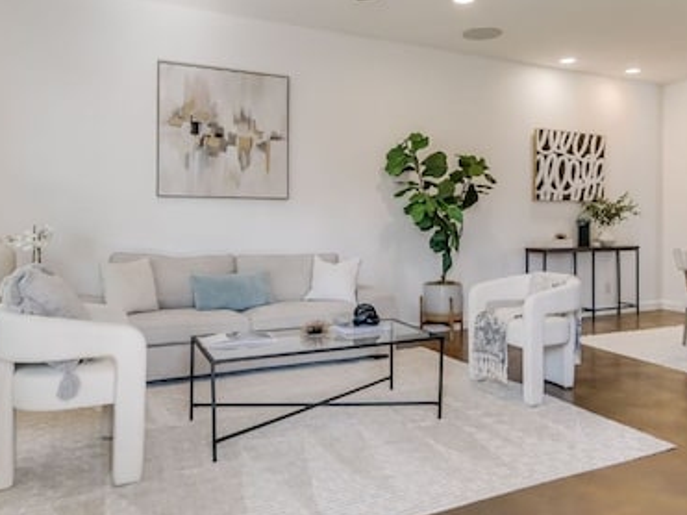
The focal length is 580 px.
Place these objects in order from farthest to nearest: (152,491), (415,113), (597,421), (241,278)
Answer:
(415,113), (241,278), (597,421), (152,491)

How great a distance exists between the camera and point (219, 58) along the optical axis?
4.91m

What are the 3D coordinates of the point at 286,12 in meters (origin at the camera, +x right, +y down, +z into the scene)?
(-0.47, -2.05, 4.75)

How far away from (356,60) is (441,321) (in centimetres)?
258

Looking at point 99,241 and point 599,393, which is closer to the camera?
point 599,393

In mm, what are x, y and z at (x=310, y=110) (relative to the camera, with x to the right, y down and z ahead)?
(-296, -1351, 5257)

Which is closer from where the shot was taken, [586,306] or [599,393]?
[599,393]

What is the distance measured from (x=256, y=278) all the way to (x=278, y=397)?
112 cm

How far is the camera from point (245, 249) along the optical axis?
510cm

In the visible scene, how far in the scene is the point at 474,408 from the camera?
11.5 feet

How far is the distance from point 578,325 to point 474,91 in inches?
119

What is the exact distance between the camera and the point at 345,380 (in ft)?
13.6

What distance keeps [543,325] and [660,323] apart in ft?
10.9

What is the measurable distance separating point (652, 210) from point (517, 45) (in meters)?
3.06

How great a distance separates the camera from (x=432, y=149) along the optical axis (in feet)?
19.0

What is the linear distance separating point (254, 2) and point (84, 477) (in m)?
3.52

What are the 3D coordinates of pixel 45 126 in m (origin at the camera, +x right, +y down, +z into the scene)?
(-2.21, -0.99, 4.46)

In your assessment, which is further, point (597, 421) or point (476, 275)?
point (476, 275)

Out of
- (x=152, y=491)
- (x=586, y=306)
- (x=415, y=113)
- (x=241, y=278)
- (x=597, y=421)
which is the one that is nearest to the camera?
(x=152, y=491)

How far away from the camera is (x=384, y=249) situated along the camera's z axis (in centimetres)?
566

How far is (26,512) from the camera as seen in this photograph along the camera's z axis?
2.47m

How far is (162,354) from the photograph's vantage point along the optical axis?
410cm

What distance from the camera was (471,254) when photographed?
6.06 m
